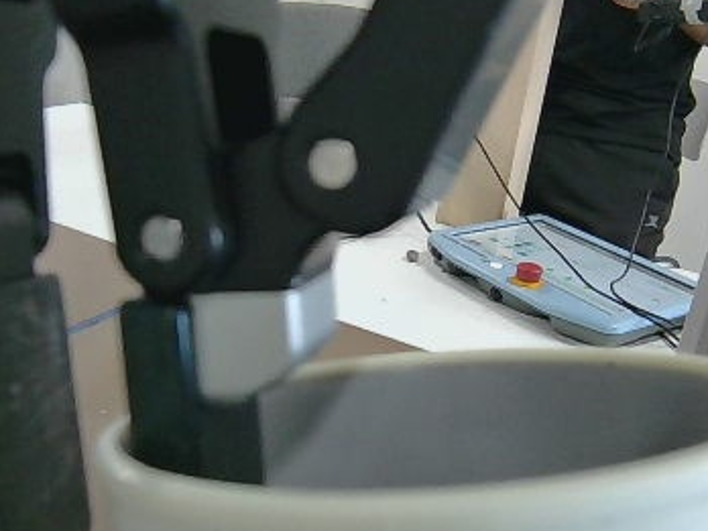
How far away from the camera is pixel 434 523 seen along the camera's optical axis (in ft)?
0.294

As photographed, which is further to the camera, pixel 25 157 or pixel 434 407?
pixel 434 407

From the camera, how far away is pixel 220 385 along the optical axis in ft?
0.380

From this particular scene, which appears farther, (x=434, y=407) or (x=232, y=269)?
(x=434, y=407)

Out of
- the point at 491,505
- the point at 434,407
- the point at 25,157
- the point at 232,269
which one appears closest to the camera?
the point at 491,505

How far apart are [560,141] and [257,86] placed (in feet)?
4.792

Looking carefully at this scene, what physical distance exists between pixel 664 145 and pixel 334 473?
1.474 meters

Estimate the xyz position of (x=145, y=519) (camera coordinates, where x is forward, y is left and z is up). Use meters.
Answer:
(0.103, 0.023, -0.028)

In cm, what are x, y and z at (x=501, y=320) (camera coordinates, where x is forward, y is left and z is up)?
(101.3, -15.9, -6.0)

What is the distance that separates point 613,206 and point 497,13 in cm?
146.7

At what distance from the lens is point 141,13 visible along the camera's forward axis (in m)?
0.103

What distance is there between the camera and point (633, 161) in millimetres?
1518

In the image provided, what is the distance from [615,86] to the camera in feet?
4.924

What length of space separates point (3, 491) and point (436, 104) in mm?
79

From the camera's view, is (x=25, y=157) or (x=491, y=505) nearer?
(x=491, y=505)

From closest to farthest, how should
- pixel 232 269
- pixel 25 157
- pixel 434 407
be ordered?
pixel 232 269 < pixel 25 157 < pixel 434 407

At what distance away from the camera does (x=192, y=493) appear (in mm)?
98

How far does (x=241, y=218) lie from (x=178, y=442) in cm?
3.1

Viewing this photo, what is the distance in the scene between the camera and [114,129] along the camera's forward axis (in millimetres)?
108

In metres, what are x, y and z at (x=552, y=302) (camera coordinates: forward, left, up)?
(1.001, -0.211, -0.039)

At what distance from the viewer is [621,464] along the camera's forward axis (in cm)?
15.7

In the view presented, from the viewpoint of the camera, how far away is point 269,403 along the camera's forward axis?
154 millimetres
